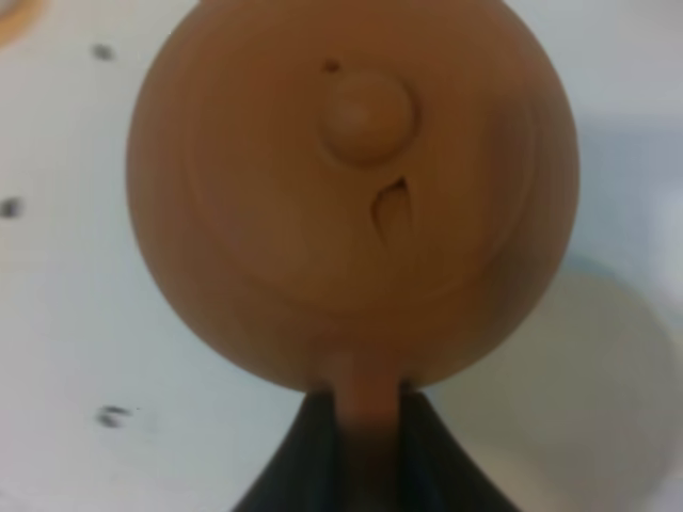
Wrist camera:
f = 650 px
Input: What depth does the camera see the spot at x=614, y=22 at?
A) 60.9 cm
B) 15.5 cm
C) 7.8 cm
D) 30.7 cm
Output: D
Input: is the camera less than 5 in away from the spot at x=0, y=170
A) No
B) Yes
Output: A
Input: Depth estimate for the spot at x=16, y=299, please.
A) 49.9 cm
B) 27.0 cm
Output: B
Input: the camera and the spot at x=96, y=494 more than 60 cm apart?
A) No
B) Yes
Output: A
